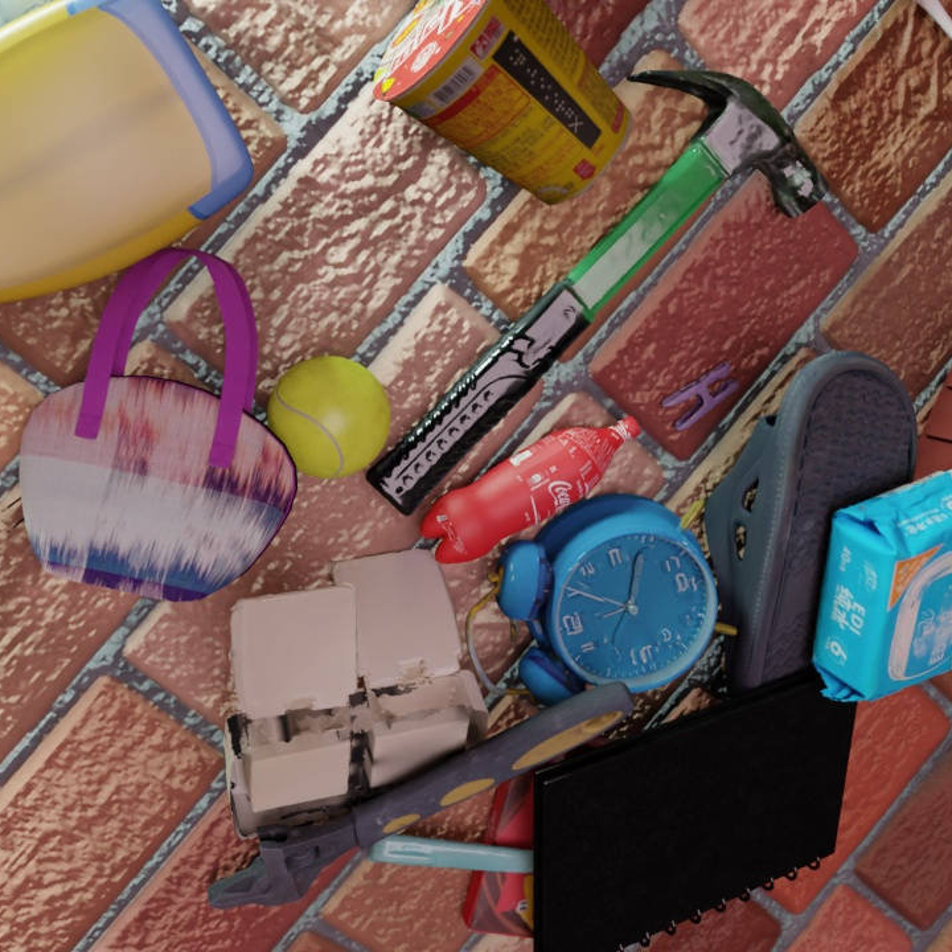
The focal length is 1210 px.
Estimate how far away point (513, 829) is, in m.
0.757
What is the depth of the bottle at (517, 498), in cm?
70.4
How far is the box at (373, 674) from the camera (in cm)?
68.0
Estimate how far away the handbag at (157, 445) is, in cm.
61.1
